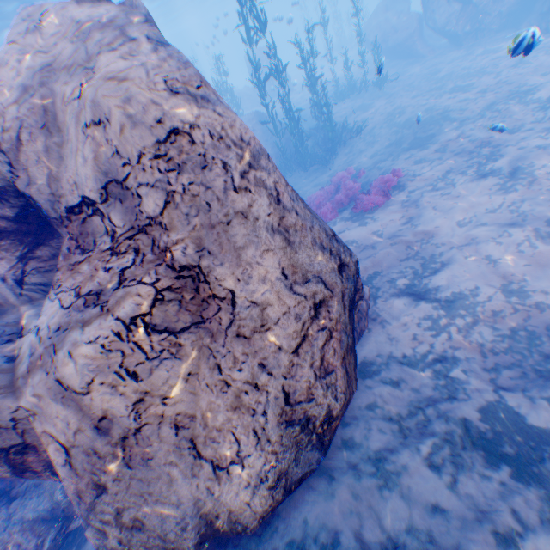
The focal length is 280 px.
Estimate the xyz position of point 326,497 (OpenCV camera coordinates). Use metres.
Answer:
(0.61, 2.62, 3.24)

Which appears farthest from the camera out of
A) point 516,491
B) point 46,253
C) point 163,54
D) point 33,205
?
point 46,253

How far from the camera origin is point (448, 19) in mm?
18062

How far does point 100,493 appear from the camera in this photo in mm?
2934

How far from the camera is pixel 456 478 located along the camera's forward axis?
10.9 ft

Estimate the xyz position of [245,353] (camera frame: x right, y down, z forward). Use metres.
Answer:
(-0.31, 0.82, 2.87)

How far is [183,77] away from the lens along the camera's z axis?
9.09 ft

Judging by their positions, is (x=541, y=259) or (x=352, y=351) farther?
(x=541, y=259)

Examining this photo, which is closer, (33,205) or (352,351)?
(352,351)

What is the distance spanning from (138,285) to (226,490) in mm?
2343

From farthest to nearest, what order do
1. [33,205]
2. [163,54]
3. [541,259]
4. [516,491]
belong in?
[541,259]
[33,205]
[516,491]
[163,54]

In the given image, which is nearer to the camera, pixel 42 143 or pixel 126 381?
pixel 126 381

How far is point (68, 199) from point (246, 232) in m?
2.32

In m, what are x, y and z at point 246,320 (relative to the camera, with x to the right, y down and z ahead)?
(-0.30, 0.47, 2.83)

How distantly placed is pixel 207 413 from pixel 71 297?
1997 mm

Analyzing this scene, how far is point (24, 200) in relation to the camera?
12.6 feet

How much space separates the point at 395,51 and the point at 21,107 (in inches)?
1045

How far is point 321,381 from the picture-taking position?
2.99 m

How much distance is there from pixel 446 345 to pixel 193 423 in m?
4.72

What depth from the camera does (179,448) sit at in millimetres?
2910

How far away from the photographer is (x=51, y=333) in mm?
3010

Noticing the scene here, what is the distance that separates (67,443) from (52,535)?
12.7 ft

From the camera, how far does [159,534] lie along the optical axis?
9.78 ft
